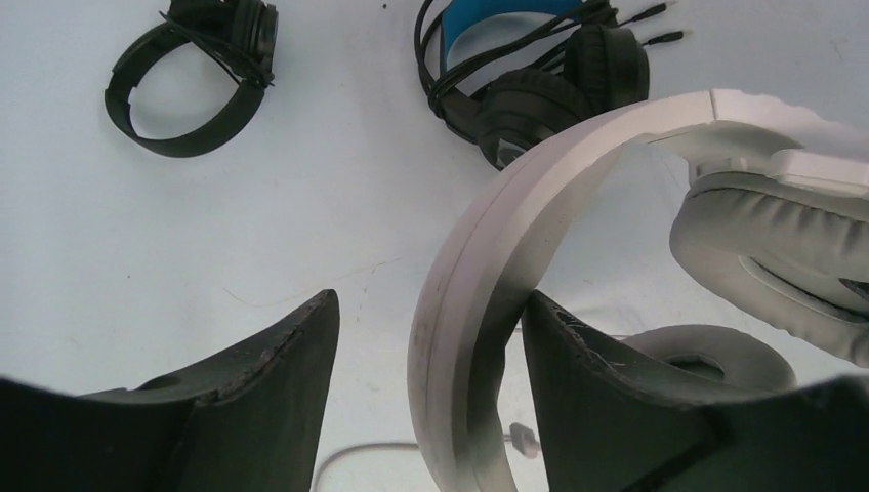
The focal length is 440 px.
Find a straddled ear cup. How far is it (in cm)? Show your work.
Location: (532, 107)
Edge pixels: (477, 136), (568, 83)
Span in pixels = sqrt((568 - 477)**2 + (136 - 83)**2) = 105 px
Actual span ~ 7.9 cm
Depth = focal length * actual span / span in pixels = 440 * 7.9 / 105 = 33.1 cm
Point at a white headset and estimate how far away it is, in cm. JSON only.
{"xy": [771, 226], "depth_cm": 13.7}
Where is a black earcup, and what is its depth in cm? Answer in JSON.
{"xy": [605, 53], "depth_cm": 32.9}
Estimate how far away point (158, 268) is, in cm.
40.8
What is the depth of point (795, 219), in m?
0.132
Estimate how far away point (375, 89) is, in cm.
43.1
